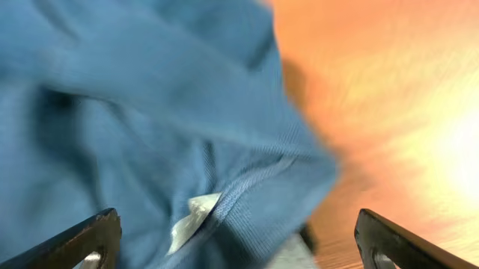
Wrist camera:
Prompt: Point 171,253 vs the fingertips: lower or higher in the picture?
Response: In the picture, point 171,253 appears lower than the fingertips.

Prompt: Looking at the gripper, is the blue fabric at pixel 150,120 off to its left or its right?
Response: Easy: left.

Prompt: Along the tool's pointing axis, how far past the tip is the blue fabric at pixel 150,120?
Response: Something like 6.2 centimetres.

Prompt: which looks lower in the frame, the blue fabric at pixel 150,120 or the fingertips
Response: In the frame, the fingertips appear lower than the blue fabric at pixel 150,120.

